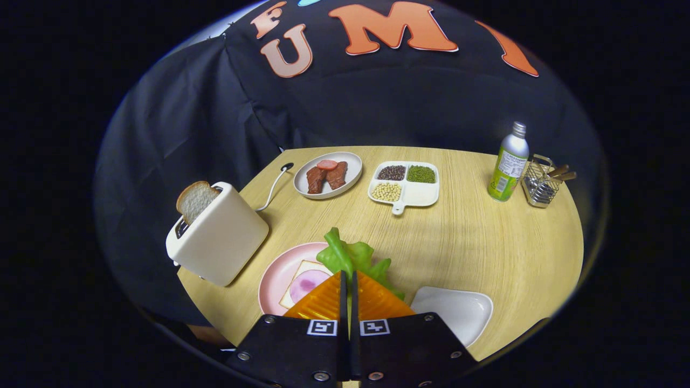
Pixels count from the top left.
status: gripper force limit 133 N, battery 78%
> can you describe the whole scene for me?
a gripper with orange fingers is reaching over a light wooden table set with food and dishes. there's a toaster with bread on the left, plates and a sectioned dish in the middle, and a bottle and a small wire rack on the right. dark cloth hangs behind the table with big letters on it.
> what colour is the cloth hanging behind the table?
very dark, black or navy
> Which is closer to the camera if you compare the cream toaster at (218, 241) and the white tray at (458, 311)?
the white tray
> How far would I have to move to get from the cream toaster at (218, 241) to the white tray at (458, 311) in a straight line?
16.9 inches
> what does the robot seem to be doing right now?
it looks like it's putting together a sandwich, with the gripper holding some lettuce by a plate.
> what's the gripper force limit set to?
the gripper force limit is set to 133 N.
